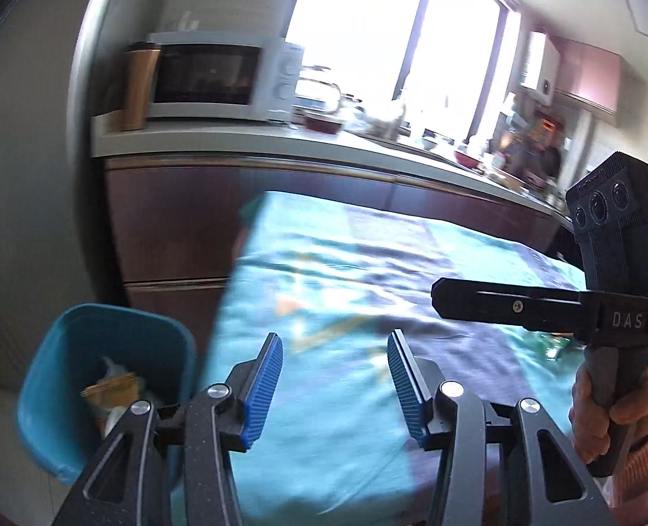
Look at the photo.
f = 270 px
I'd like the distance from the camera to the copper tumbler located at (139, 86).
Approximately 15.0 in
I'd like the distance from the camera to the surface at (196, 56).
Approximately 19.0 in
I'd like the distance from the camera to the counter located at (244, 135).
Approximately 19.5 in
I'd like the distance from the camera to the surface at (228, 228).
Approximately 23.6 in
